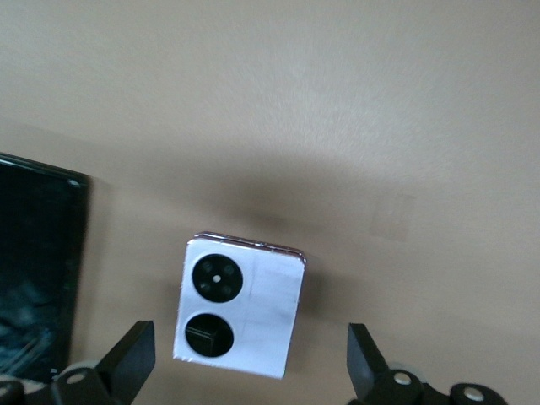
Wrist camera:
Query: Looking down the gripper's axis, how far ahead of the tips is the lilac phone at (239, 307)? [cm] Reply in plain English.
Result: The remaining forward travel before the fingers are even with the lilac phone at (239, 307) is 3.4cm.
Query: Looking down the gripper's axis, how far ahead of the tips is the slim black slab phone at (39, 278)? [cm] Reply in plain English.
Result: The remaining forward travel before the fingers are even with the slim black slab phone at (39, 278) is 5.4cm.
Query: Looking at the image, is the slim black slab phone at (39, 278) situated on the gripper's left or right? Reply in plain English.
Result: The slim black slab phone at (39, 278) is positioned to the gripper's left.
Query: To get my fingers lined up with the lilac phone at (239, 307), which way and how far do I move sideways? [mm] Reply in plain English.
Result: The TCP must translate sideways to align with the lilac phone at (239, 307), by 10mm left.
